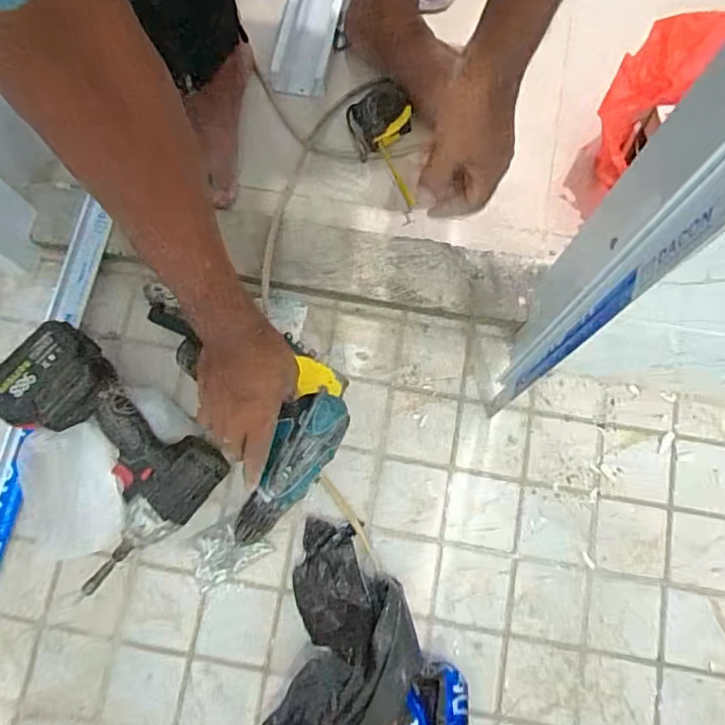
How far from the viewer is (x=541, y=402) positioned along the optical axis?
2.160 feet

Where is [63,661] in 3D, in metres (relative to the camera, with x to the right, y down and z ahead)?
(-0.326, 0.325, 0.569)

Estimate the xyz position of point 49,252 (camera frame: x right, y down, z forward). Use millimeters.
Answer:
(-397, -138, 687)

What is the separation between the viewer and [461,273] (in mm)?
655

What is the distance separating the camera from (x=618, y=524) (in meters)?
0.622

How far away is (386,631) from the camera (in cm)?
53.2

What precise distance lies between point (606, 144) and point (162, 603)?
0.742 m

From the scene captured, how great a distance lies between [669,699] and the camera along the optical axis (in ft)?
1.884

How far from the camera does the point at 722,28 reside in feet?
2.006

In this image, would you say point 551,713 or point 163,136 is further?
point 551,713

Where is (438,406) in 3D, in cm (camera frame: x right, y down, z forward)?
(9.0, 5.3, 65.5)

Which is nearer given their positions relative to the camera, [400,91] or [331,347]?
[331,347]

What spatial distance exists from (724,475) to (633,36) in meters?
0.636

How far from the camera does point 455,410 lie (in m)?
0.653

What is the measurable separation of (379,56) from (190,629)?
2.464ft

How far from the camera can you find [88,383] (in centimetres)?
56.9

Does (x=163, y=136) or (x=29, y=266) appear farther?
(x=29, y=266)

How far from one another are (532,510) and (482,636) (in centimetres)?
14.8

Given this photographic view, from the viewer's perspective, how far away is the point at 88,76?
0.338m

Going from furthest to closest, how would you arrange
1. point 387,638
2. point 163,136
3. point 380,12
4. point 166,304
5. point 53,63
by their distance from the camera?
1. point 380,12
2. point 166,304
3. point 387,638
4. point 163,136
5. point 53,63

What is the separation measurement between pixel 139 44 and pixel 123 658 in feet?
1.894

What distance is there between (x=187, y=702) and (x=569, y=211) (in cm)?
74.5

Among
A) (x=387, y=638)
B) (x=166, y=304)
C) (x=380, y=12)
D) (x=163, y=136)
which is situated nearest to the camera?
(x=163, y=136)
